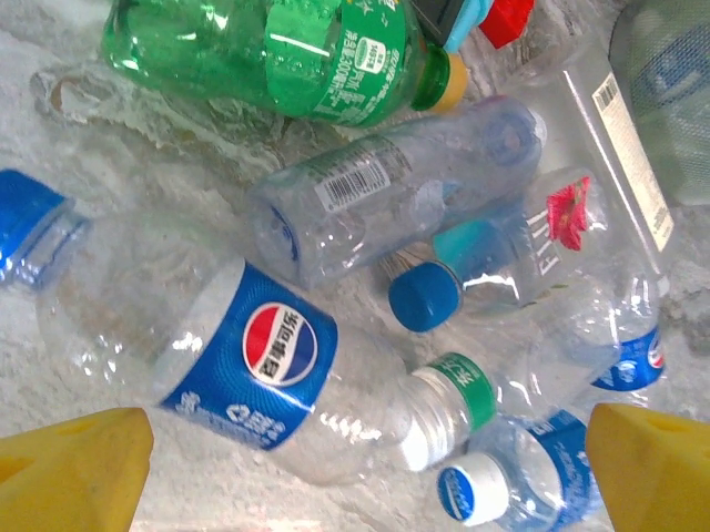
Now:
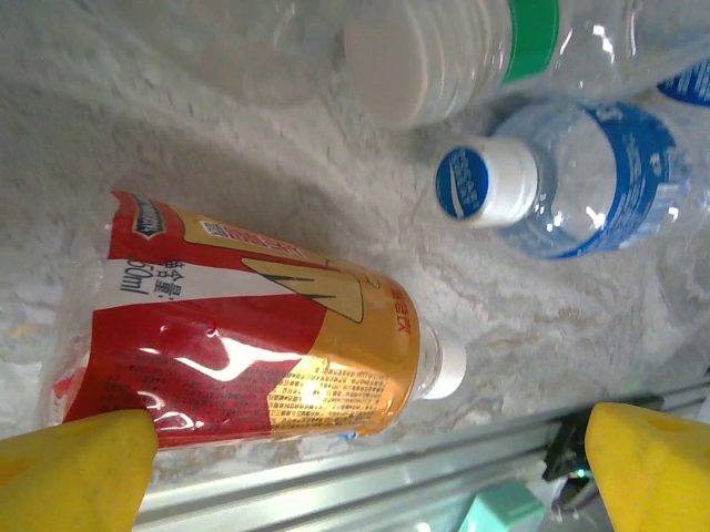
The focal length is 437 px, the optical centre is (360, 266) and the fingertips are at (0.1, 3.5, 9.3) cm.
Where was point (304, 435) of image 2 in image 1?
out of view
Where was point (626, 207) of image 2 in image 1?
[572, 494]
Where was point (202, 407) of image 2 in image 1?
out of view
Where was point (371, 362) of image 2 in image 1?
out of view
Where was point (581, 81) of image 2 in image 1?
[516, 413]
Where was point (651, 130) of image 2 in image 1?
[573, 432]
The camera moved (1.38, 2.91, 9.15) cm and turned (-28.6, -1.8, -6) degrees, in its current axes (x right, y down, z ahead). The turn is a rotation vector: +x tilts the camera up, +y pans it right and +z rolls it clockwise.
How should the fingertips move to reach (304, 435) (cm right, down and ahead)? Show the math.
Same point in image 1: out of view, so can't triangulate
Estimated depth ≈ 11.8 cm
Right of the camera = (x - centre x) * depth / focal length = (304 - 360) * 11.8 / 437 = -1.5 cm
Down from the camera = (y - centre y) * depth / focal length = (435 - 266) * 11.8 / 437 = 4.6 cm
Offset = (right, down, depth) - fingertips = (-1.5, 4.6, 11.8) - (0.1, 3.5, 9.3) = (-1.6, 1.1, 2.5) cm
Between the fingers? no
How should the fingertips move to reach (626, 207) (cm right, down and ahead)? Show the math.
Same point in image 1: (572, 494)
Lens distortion: small
Corrected for the turn = (572, 494) rotated by (28.6, 1.8, 6) degrees = (550, 278)
Parallax in x = 550 - 626 = -76 px
Pixels from centre = 550 - 360 = 190 px
Depth = (focal length * move right - pixels from centre * move ahead) / parallax = (437 * 1.38 - 190 * 9.15) / (-76) = (603.06 - 1738.5) / (-76) = -1135.44 / (-76) = 14.9 cm
Right of the camera = (x - centre x) * depth / focal length = (626 - 360) * 14.9 / 437 = 9.1 cm
Down from the camera = (y - centre y) * depth / focal length = (207 - 266) * 14.9 / 437 = -2.0 cm
Offset = (right, down, depth) - fingertips = (9.1, -2.0, 14.9) - (0.1, 3.5, 9.3) = (9.0, -5.5, 5.6) cm
Between the fingers? no
